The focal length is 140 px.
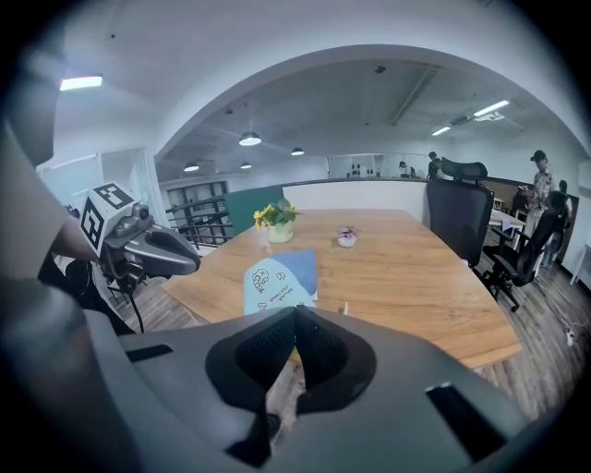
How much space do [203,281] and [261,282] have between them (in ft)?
0.902

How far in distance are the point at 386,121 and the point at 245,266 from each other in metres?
6.099

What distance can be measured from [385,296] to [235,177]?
18.329 feet

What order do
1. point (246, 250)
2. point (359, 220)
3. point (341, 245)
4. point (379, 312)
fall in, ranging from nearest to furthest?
point (379, 312), point (341, 245), point (246, 250), point (359, 220)

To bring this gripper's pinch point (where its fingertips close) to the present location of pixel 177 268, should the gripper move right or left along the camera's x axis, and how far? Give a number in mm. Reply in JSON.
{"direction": "left", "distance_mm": 150}

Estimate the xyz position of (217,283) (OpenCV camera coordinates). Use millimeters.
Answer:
(-243, 140, 387)

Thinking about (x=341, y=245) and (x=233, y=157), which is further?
(x=233, y=157)

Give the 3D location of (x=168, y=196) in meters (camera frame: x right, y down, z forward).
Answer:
(-3.902, -1.269, 3.286)

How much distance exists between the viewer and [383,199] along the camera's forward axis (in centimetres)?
88.0

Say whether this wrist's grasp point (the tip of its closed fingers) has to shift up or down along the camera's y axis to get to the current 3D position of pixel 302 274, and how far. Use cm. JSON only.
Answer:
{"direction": "down", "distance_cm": 4.4}

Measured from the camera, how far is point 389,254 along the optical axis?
16.01 inches

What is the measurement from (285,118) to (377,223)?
4.018 meters

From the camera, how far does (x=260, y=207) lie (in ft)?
4.276

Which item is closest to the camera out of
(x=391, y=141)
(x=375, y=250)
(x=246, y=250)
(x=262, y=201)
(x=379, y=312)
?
(x=379, y=312)

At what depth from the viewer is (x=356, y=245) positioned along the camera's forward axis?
491mm

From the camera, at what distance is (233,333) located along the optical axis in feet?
0.202

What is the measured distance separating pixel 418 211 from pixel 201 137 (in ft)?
15.452

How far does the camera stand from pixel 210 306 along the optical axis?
30.1cm

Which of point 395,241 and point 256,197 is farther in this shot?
point 256,197

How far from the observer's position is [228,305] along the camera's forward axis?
30.2 cm

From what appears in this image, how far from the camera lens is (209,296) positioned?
335 millimetres

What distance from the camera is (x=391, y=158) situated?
13.579 feet

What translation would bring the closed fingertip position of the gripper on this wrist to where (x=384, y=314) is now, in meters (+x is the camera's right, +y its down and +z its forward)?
(0.180, 0.098, 0.121)

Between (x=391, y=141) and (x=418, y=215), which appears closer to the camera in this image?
(x=418, y=215)

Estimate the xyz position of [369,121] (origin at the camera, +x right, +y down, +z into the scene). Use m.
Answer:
(2.450, -3.891, 3.543)

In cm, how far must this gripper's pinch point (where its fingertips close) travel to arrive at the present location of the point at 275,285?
16.0

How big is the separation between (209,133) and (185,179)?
69.87 inches
